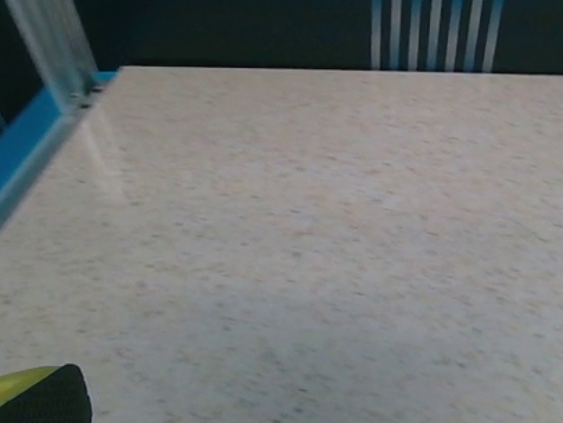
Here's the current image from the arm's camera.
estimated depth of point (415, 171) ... 41.9 centimetres
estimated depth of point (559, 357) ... 29.2 centimetres
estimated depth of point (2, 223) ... 43.1 centimetres
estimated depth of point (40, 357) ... 33.5 centimetres
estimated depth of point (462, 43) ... 50.3 centimetres
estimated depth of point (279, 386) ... 30.2 centimetres
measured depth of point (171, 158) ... 46.0 centimetres
